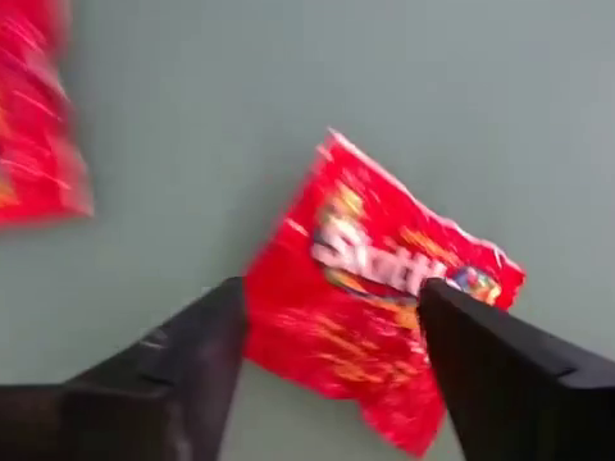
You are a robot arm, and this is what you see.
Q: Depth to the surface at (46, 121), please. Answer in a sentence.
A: The z-distance from the camera to the surface at (46, 121) is 5.0 in.
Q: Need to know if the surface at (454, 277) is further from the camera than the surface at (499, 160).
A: No.
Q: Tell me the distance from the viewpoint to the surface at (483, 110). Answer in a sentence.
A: In this image, the depth of the surface at (483, 110) is roughly 6.0 in.
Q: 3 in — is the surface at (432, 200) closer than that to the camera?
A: No.
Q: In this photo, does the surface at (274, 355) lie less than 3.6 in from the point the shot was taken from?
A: No.
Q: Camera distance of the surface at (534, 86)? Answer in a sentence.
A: The distance from the camera to the surface at (534, 86) comes out to 6.2 in.
